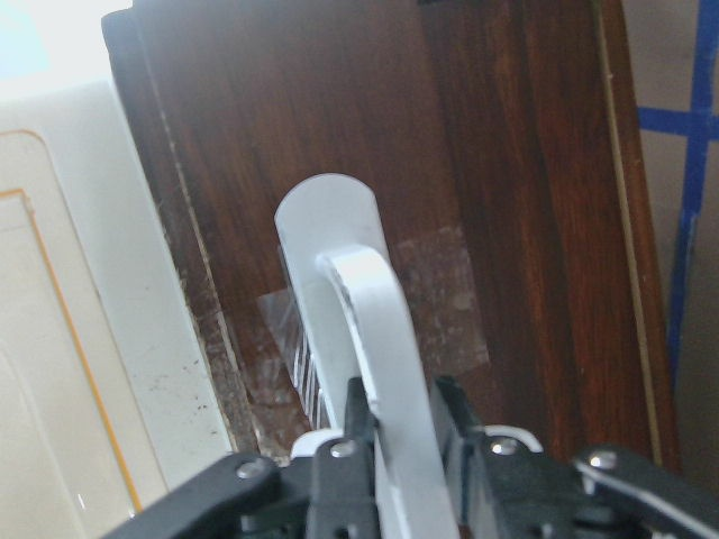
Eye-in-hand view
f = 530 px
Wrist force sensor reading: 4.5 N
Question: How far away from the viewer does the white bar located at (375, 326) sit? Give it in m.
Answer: 0.14 m.

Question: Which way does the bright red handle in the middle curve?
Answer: The handle is white, not red.

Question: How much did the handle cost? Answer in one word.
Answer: Unknown

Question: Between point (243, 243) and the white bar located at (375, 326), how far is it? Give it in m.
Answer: Around 0.09 m.

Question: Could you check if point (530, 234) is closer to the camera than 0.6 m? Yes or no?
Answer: Yes

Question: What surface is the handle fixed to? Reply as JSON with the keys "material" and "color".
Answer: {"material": "wood or wood-look panel", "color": "dark brown"}

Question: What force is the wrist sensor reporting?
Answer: 4.5 N

